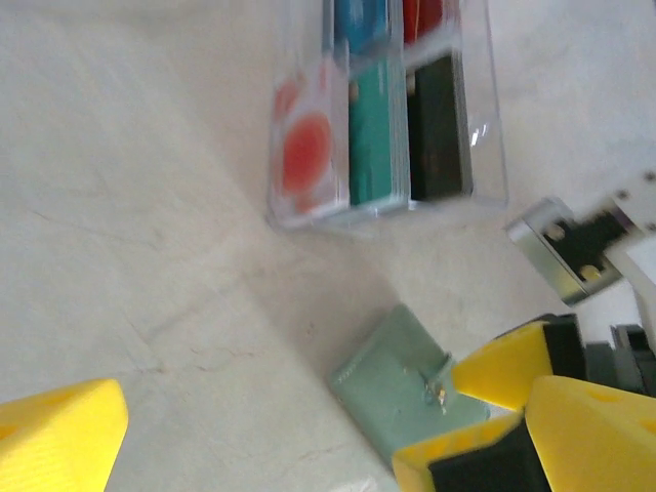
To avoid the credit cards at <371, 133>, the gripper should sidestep left.
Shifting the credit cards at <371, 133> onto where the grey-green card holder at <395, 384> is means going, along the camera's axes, 1.7cm right, 14.8cm down and 2.1cm forward.
